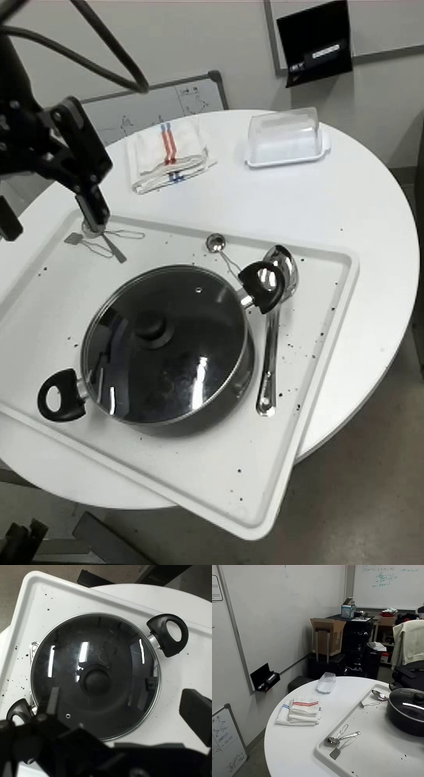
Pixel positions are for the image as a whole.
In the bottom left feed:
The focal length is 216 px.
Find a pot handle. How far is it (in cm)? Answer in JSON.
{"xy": [166, 635], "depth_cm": 40.0}
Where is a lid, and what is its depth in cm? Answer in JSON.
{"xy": [117, 650], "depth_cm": 46.5}
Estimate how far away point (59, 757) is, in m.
0.10
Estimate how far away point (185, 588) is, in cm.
119.5
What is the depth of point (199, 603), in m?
0.50
